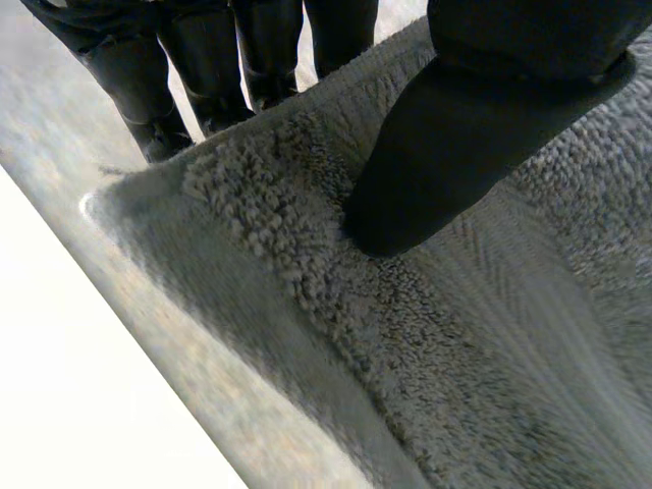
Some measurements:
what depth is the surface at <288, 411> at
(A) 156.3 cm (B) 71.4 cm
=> B
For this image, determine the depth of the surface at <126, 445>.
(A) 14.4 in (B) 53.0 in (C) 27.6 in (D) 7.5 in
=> C
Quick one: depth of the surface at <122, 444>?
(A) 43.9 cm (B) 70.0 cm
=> B
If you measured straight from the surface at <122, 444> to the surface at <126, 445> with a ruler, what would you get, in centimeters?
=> 0.7 cm
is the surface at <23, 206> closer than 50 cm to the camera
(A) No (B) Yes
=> A
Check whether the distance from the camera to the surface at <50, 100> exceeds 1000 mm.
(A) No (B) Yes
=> A
